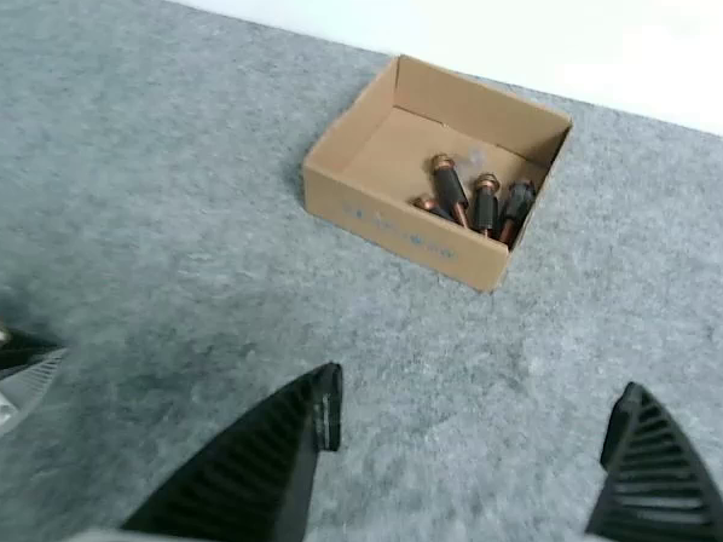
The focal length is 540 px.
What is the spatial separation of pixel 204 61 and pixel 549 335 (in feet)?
1.181

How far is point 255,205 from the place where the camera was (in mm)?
394

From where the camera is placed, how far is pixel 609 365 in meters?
0.336

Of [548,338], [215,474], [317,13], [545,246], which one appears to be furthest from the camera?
[317,13]

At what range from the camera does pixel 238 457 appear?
3.70 inches

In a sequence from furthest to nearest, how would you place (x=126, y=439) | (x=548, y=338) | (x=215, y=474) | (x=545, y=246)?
(x=545, y=246)
(x=548, y=338)
(x=126, y=439)
(x=215, y=474)

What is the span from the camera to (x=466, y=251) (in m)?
0.347

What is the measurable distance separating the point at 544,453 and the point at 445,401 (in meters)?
0.062

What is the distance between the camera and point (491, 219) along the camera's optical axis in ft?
1.245

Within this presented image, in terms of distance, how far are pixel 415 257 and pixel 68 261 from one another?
22.6cm

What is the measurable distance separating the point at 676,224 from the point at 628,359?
131 millimetres

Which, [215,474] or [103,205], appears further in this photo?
[103,205]

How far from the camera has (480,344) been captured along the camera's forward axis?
341 millimetres

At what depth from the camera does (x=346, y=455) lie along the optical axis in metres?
0.301

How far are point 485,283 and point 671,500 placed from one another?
0.279 m

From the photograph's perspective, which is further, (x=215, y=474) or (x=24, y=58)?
(x=24, y=58)

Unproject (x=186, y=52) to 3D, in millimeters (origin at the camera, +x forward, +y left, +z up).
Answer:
(478, 149, 187)

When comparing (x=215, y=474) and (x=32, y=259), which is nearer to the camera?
(x=215, y=474)

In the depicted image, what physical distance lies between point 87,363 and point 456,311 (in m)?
0.226

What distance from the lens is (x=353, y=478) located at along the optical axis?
29.5 centimetres

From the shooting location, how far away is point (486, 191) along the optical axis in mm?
392

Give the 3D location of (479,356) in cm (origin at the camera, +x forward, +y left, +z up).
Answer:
(33.6, -7.3, -5.3)

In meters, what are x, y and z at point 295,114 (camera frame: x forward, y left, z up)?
(0.446, 0.053, 0.127)
